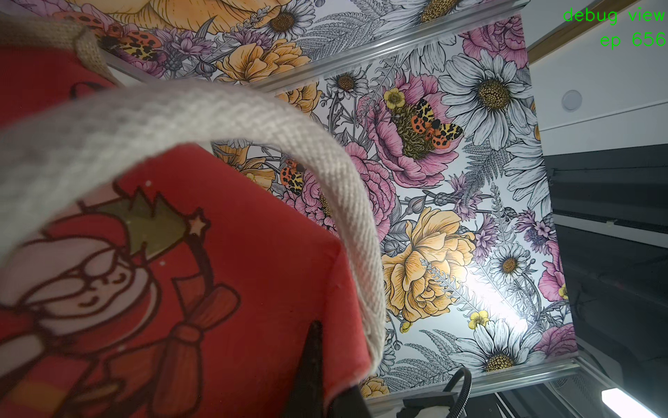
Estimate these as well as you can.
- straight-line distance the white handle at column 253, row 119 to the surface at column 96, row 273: 0.08 m
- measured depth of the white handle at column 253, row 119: 0.06 m
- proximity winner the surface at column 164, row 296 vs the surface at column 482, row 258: the surface at column 164, row 296
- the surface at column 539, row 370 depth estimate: 0.78 m
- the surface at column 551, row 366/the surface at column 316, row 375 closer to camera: the surface at column 316, row 375
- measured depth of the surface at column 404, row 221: 0.76 m
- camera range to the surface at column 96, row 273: 0.08 m
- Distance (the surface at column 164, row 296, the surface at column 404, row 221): 0.74 m
